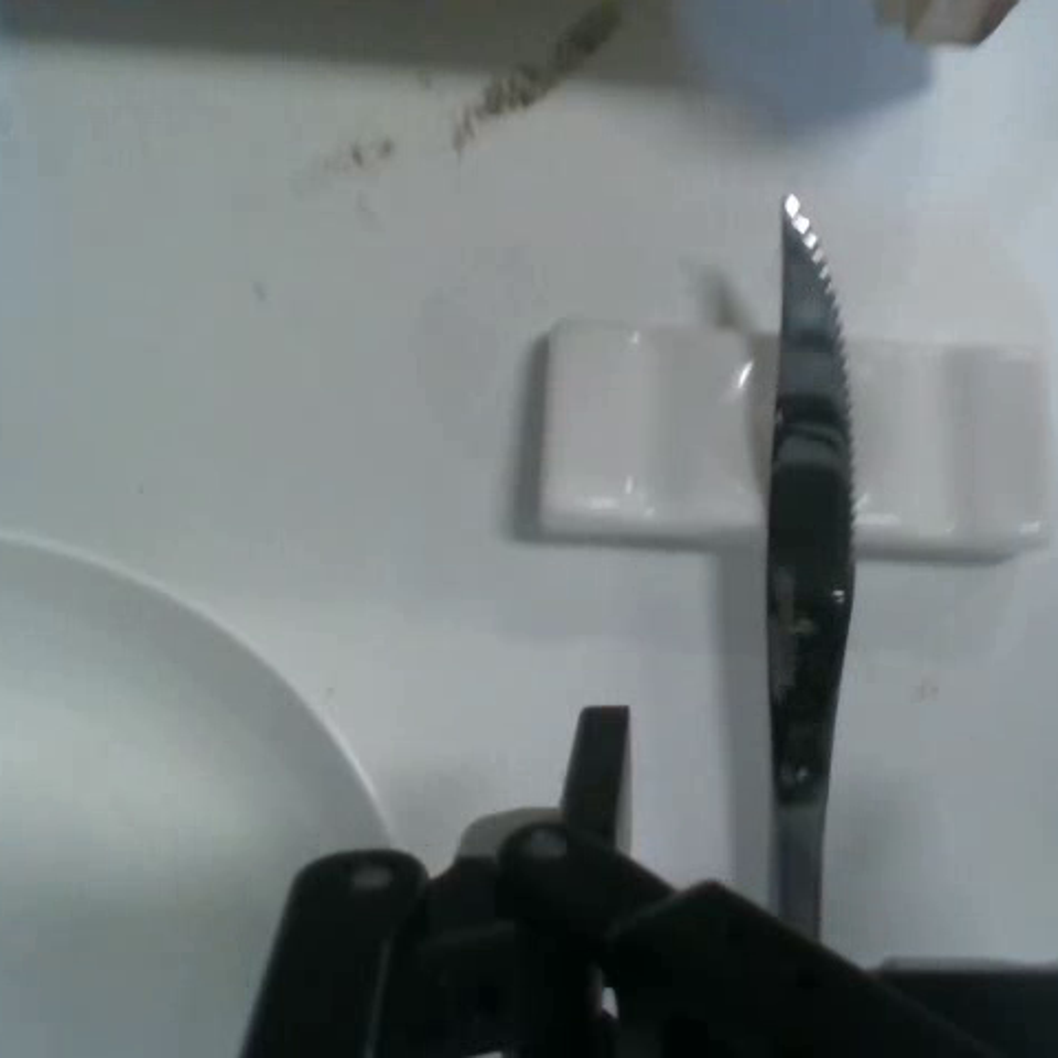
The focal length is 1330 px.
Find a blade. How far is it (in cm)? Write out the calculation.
Location: (814, 439)
Endpoints: (765, 568), (854, 568)
Apparent span = 854 - 765 = 89 px
Physical span: about 1.7 cm
Distance from the camera = focal length * physical span / apparent span = 1330 * 1.7 / 89 = 25.4 cm
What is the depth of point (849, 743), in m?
0.267
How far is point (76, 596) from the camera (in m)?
0.241
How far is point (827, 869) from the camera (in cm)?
26.4
